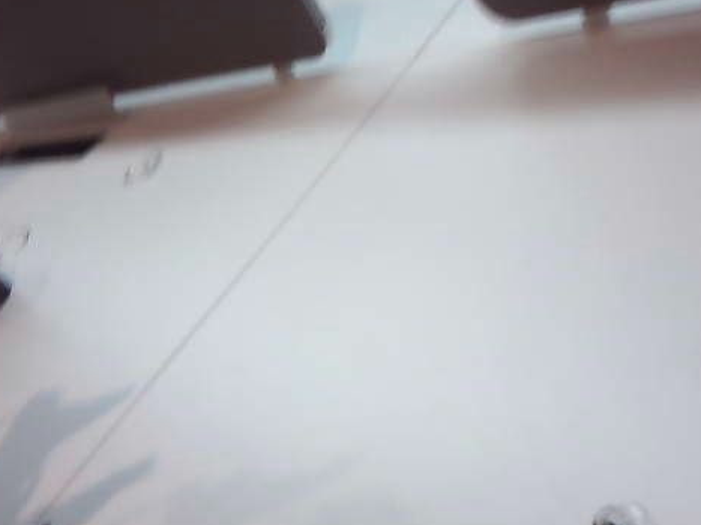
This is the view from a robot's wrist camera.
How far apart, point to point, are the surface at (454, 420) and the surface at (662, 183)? Approximately 20.2 cm.
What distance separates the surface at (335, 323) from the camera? Approximately 46.4 cm.
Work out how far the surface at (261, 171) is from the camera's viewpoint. Approximately 69.9 cm.
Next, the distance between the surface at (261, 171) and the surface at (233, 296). Approximately 19.1 cm.
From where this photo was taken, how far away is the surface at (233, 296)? Approximately 55.0 cm.
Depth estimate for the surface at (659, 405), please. Approximately 30.7 cm.
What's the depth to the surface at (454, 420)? Approximately 35.7 cm.
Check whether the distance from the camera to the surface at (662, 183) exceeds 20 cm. Yep.
